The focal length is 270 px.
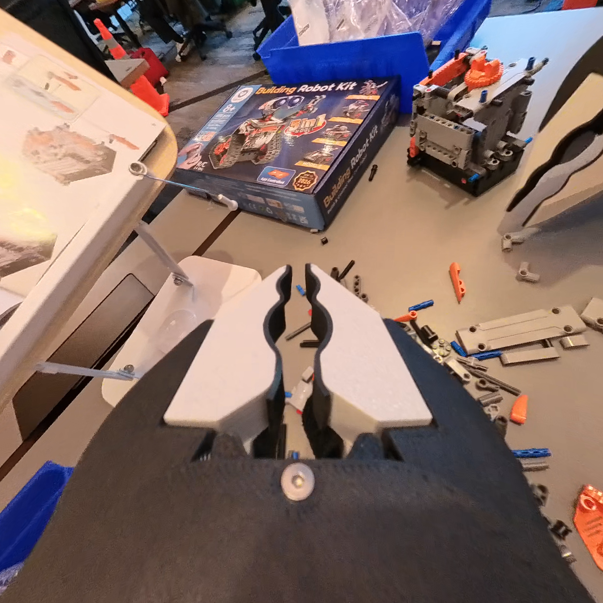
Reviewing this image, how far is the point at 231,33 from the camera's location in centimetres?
302.2

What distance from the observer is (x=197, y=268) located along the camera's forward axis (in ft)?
1.312

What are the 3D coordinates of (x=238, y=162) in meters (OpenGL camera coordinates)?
(-0.093, 0.203, -0.388)

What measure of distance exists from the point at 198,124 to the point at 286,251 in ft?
8.459

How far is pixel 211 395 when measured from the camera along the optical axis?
0.227ft

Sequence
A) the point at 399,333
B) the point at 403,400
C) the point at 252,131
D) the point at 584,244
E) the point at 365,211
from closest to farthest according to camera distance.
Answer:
the point at 403,400
the point at 399,333
the point at 584,244
the point at 365,211
the point at 252,131

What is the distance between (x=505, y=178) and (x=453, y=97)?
0.376 feet

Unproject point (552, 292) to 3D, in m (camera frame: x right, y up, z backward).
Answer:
(0.222, 0.008, -0.239)

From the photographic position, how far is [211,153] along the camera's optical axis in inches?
16.83

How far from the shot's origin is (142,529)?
44 millimetres

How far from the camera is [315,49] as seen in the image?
0.385 meters

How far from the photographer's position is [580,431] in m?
0.196

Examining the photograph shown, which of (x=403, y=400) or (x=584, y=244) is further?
(x=584, y=244)

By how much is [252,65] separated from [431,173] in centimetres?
301.6

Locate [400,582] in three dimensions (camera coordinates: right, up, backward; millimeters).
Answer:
(14, -40, -40)

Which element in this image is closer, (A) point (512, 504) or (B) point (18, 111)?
(A) point (512, 504)

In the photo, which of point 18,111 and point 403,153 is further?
point 403,153

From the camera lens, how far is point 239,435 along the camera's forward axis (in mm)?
68

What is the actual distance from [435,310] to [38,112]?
37.8cm

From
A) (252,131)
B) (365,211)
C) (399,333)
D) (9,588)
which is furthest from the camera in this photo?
(252,131)

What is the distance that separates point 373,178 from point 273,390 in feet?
1.213

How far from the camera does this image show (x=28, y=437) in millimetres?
369

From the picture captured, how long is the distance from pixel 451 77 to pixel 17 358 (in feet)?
1.487
